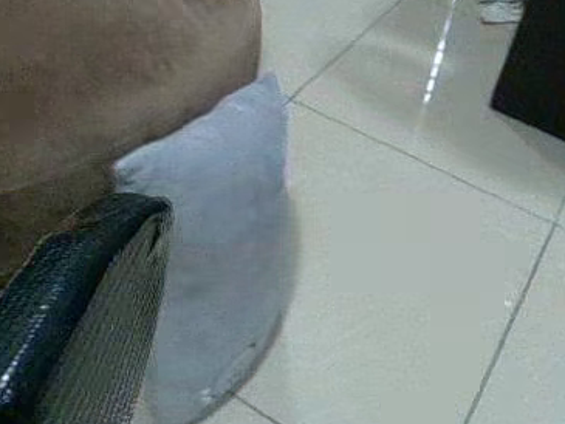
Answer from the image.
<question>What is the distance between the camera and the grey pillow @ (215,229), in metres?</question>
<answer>0.625 m.</answer>
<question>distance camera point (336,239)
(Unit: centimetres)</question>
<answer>100.5 cm.</answer>
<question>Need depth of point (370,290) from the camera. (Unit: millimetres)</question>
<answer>951 mm.</answer>
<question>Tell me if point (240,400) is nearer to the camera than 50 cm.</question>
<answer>No.</answer>
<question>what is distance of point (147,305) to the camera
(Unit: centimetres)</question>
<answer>9.8 cm.</answer>
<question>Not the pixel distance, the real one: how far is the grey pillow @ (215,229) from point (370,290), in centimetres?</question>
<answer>39.3 cm.</answer>
